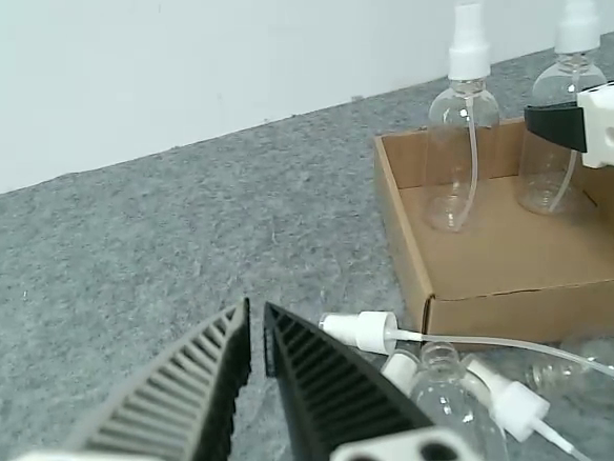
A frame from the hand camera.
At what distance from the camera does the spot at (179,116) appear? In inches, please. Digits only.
17.0
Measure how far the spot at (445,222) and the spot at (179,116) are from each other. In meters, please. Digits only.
0.258
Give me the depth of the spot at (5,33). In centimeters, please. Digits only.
35.8
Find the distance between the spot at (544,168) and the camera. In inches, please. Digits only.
12.3
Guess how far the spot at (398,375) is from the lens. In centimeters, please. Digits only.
23.0
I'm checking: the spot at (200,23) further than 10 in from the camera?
yes
